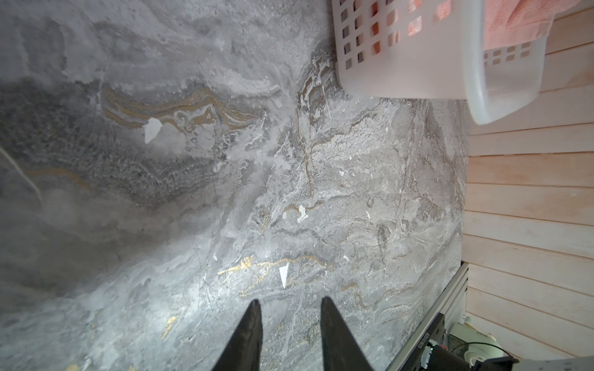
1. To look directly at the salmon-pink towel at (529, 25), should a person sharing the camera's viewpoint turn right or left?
Right
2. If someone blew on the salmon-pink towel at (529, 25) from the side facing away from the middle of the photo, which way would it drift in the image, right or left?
Left
